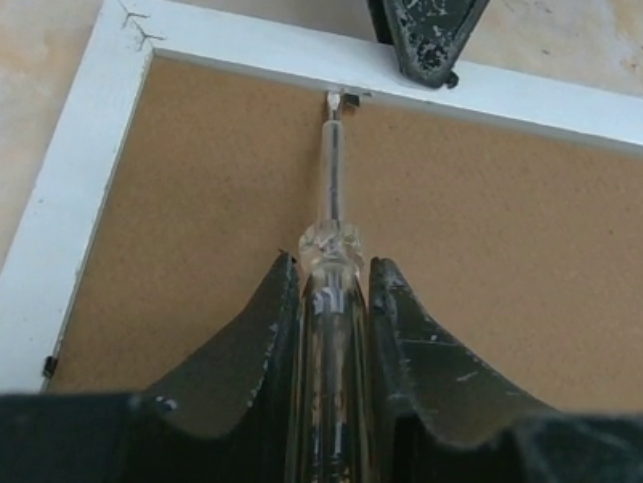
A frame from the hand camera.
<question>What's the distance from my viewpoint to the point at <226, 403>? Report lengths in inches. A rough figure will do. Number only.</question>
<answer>3</answer>
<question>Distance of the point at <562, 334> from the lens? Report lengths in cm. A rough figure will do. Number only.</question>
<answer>18</answer>
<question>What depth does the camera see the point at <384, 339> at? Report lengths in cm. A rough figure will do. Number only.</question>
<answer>10</answer>
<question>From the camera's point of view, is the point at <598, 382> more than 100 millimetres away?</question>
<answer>yes</answer>
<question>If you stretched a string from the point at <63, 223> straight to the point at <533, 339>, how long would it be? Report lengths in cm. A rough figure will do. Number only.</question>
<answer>12</answer>
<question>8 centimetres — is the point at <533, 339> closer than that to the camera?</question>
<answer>no</answer>
